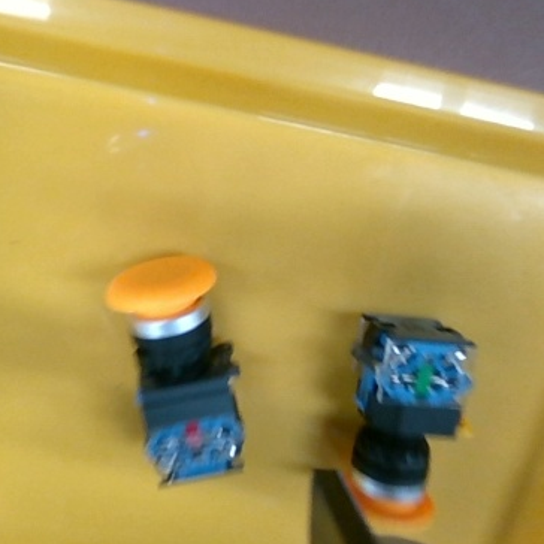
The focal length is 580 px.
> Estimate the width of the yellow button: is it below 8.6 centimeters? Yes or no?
Yes
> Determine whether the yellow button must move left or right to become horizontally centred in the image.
right
